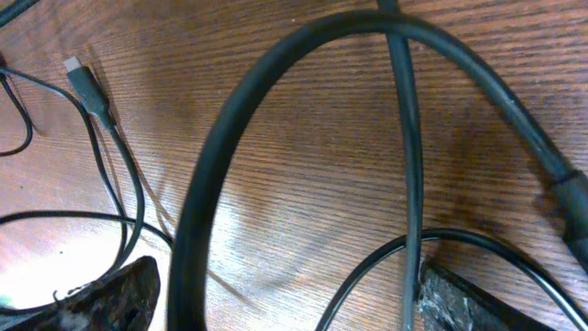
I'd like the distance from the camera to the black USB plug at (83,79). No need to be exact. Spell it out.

sixteen centimetres

